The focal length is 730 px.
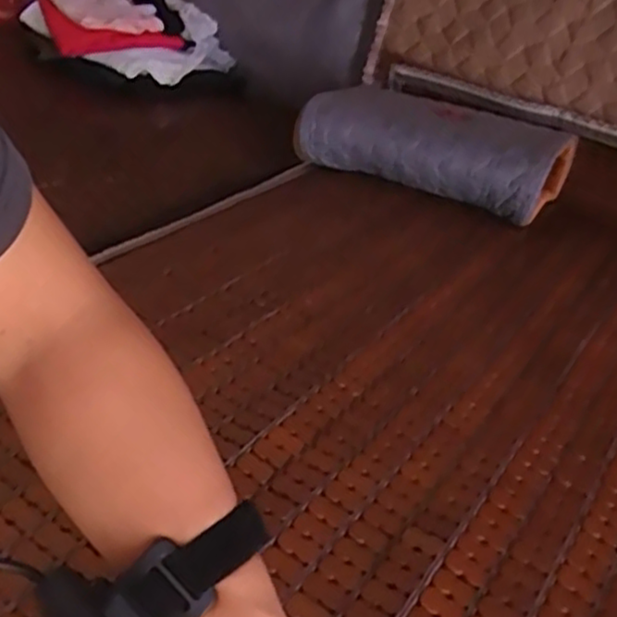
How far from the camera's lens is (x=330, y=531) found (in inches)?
20.14

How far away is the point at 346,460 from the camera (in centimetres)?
56.5

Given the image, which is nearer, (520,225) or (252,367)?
(252,367)

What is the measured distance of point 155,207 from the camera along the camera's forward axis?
1.026m

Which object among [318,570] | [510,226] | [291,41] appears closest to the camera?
[318,570]

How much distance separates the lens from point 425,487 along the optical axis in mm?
551

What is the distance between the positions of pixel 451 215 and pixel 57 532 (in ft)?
2.129

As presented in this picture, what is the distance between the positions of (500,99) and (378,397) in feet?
2.136

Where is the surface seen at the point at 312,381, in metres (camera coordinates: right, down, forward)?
(0.003, 0.063, 0.638)

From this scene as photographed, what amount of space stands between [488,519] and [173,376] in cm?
30.1

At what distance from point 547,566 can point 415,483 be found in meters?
0.106

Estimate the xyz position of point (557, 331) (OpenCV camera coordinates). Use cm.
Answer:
(25.8, 2.4, 75.8)

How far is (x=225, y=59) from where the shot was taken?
1302 millimetres

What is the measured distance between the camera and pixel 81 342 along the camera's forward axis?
1.059 feet

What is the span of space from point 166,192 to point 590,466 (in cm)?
69.1

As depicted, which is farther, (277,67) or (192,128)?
(277,67)

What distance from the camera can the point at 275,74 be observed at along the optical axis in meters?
1.266

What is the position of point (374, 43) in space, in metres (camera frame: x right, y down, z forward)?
(0.107, -0.434, 1.181)

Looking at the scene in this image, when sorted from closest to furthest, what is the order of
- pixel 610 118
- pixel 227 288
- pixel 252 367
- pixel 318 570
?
1. pixel 318 570
2. pixel 252 367
3. pixel 227 288
4. pixel 610 118

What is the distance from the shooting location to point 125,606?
332 mm

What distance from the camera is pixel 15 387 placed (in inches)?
13.25

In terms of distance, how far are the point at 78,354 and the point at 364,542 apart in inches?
10.68
